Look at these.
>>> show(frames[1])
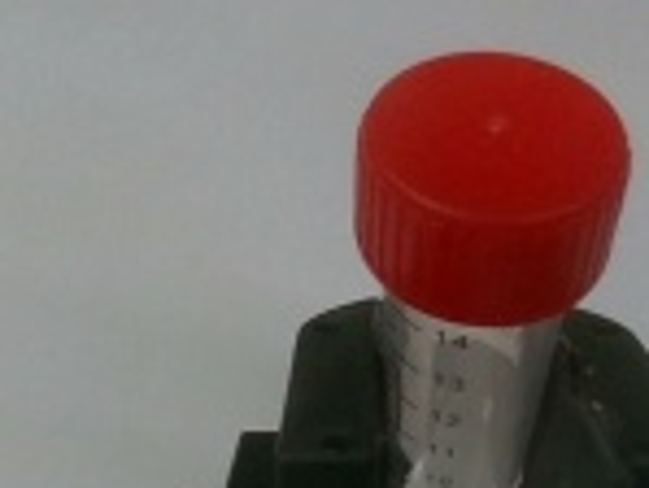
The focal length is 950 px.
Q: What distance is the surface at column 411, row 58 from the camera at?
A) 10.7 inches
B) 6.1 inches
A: A
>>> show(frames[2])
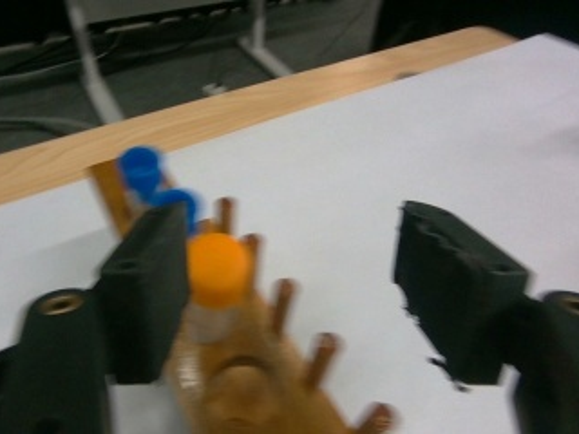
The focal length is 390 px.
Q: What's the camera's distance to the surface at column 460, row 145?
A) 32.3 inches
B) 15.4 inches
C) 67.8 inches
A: B
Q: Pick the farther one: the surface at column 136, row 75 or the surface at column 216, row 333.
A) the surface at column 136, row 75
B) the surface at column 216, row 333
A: A
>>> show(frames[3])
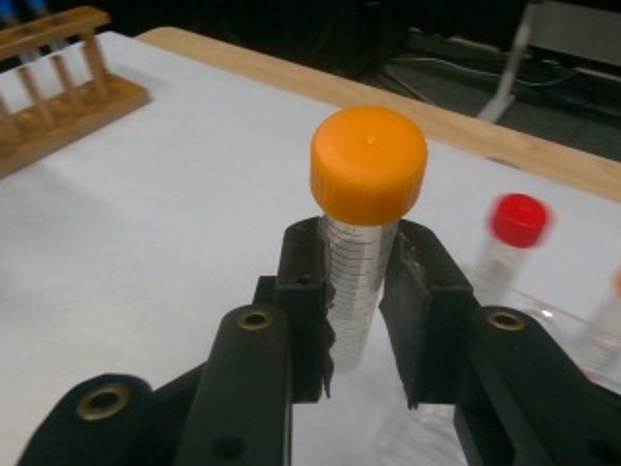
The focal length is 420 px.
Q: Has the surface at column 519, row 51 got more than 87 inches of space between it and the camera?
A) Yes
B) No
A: B
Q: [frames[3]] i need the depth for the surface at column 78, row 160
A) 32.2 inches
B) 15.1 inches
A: B
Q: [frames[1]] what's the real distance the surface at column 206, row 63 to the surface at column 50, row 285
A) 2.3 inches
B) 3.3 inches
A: B
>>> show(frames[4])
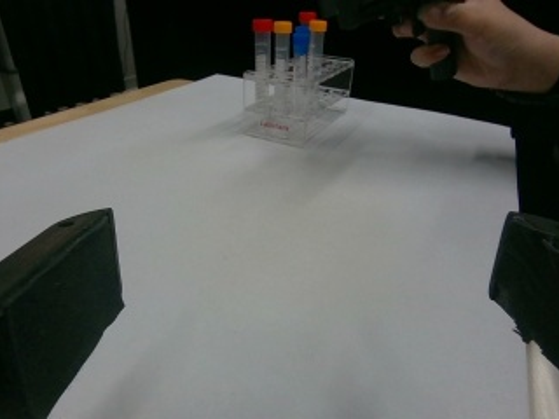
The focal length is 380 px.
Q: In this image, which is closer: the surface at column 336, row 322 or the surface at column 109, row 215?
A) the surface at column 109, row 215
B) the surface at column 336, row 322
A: A
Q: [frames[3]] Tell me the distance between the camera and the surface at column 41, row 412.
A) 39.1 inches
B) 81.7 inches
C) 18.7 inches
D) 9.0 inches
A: D
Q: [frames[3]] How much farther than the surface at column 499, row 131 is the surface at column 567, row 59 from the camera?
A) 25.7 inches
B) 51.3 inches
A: B
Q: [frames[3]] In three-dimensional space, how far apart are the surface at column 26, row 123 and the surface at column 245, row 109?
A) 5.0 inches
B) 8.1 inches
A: B
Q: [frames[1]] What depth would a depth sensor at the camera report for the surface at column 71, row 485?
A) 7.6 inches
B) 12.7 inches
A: A
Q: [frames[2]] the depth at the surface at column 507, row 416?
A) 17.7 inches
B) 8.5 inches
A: B
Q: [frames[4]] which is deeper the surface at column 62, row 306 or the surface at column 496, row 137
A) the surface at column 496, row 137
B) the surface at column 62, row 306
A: A
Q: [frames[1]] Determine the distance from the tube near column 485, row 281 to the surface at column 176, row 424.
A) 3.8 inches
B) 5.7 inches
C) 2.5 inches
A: B
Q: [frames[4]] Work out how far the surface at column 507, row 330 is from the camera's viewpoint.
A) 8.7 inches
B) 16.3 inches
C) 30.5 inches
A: A
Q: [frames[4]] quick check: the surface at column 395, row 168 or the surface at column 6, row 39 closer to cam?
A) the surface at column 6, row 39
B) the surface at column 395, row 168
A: B
